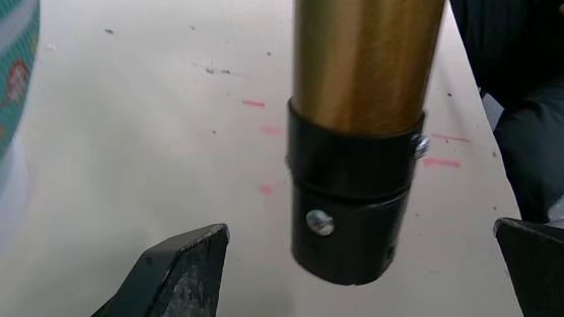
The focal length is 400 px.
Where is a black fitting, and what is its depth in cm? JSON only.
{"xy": [350, 177], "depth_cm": 7.5}
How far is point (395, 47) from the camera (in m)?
0.063
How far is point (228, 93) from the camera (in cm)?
19.4
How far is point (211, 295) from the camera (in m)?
0.091
